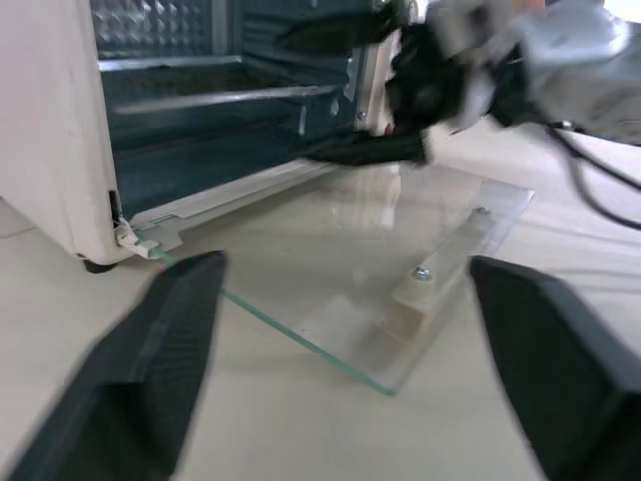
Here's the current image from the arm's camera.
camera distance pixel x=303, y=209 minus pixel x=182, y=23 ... -6.0 cm
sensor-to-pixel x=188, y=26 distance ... 41.0 cm
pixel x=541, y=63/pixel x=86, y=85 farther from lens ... pixel x=541, y=63
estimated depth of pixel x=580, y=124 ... 25.5 cm
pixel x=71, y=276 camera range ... 24.7 cm
